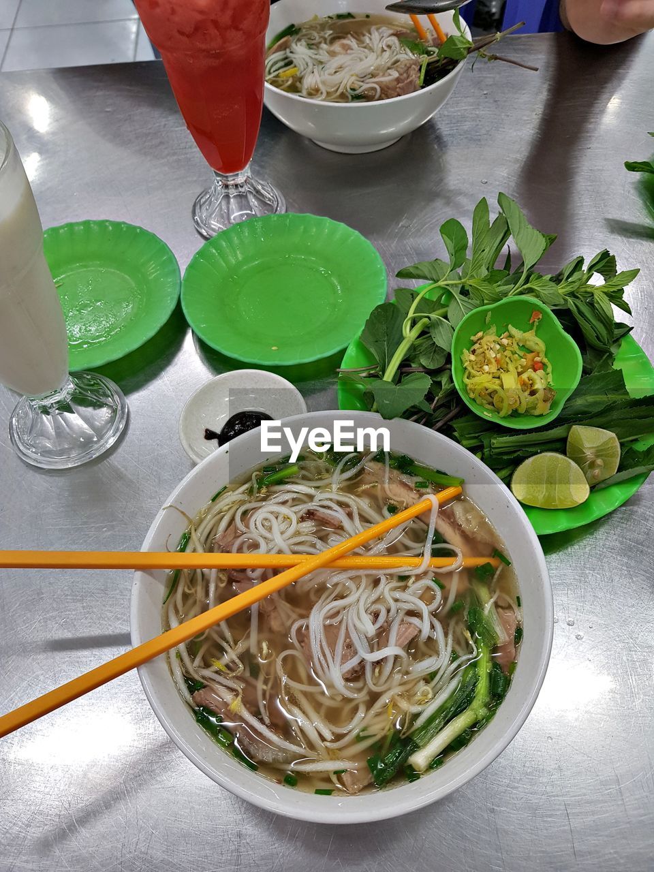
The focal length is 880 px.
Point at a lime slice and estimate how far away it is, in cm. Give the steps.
Location: (550, 482)
Endpoints: (511, 479), (589, 488)
Apparent size = √((589 - 511)² + (488 - 479)²) = 79 px
Real size ≈ 4.3 cm
Distance from the camera = focal length · real size / apparent size = 880 · 4.3 / 79 = 47.9 cm
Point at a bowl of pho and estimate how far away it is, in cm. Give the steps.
Location: (347, 635)
Endpoints: (142, 676), (546, 575)
Apparent size = √((546 - 142)² + (676 - 575)²) = 416 px
Real size ≈ 20.8 cm
Distance from the camera = focal length · real size / apparent size = 880 · 20.8 / 416 = 44.0 cm
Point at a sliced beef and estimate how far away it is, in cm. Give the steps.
Location: (242, 729)
Endpoints: (195, 691), (285, 762)
Apparent size = √((285 - 195)² + (762 - 691)²) = 115 px
Real size ≈ 5.5 cm
Distance from the camera = focal length · real size / apparent size = 880 · 5.5 / 115 = 42.1 cm
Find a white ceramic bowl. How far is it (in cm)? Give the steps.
Location: (466, 757)
Endpoints: (145, 684), (546, 575)
Apparent size = √((546 - 145)² + (684 - 575)²) = 416 px
Real size ≈ 19.2 cm
Distance from the camera = focal length · real size / apparent size = 880 · 19.2 / 416 = 40.6 cm
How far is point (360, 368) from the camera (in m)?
0.521
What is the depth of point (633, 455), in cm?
49.7
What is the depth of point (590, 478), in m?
0.484
